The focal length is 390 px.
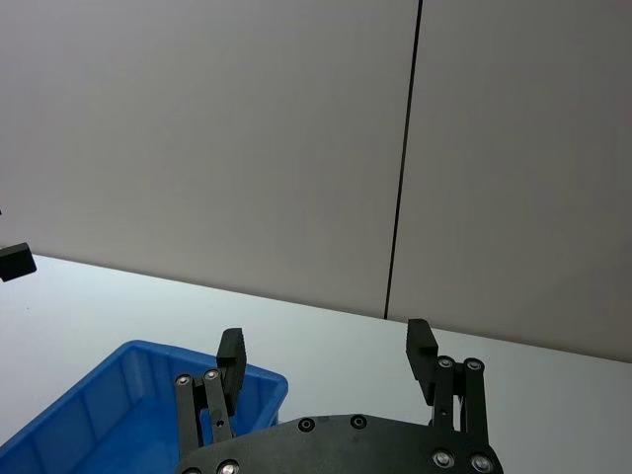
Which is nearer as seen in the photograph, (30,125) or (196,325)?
(196,325)

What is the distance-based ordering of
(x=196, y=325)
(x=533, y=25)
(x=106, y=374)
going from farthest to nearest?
(x=196, y=325) > (x=533, y=25) > (x=106, y=374)

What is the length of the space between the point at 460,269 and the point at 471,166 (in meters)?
0.136

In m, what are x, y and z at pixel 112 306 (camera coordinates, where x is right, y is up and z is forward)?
(-0.303, -0.104, 0.580)

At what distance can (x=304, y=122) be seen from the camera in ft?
1.643

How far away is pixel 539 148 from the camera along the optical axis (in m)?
0.430

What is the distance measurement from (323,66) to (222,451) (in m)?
0.451

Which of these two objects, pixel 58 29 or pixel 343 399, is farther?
pixel 58 29

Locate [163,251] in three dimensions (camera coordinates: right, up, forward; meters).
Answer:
(-0.254, -0.023, 0.654)

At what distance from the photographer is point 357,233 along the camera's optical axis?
0.536 meters

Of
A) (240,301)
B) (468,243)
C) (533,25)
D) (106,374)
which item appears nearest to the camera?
(106,374)

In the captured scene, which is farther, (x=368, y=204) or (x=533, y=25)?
(x=368, y=204)

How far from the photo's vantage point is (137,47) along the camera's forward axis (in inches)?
20.87

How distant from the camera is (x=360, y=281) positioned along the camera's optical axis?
0.564m

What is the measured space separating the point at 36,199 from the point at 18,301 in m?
0.206

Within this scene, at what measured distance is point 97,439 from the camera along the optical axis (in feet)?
1.179

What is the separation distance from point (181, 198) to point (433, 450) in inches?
22.38

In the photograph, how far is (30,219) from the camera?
0.721 meters

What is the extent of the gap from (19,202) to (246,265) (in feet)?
1.519

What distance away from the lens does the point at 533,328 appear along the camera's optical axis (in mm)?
510

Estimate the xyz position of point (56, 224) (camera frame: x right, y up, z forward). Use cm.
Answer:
(-47.0, 2.4, 70.4)

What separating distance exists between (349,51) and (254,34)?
0.402 feet

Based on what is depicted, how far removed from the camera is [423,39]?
426mm
